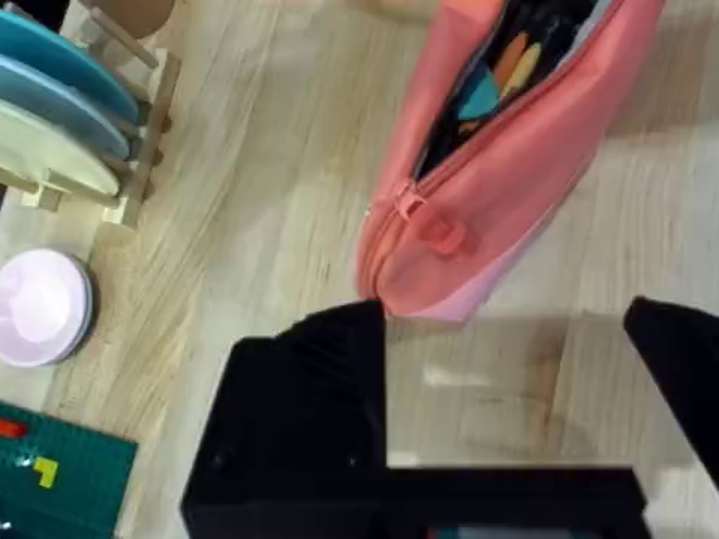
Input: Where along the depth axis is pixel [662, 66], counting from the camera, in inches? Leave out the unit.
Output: 12
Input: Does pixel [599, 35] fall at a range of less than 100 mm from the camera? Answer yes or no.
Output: No
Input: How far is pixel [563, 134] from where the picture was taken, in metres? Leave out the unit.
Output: 0.25
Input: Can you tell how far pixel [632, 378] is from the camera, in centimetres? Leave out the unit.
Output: 29
